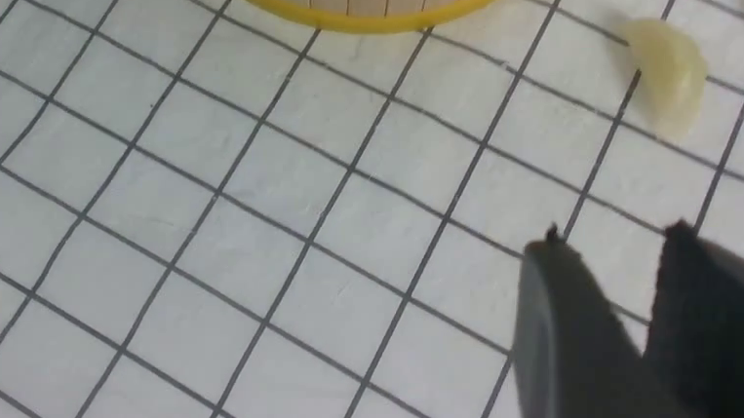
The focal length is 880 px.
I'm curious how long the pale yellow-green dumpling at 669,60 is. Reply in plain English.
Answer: Somewhere around 5.4 centimeters.
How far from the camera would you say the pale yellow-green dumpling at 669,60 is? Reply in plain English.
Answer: Around 40.3 centimeters.
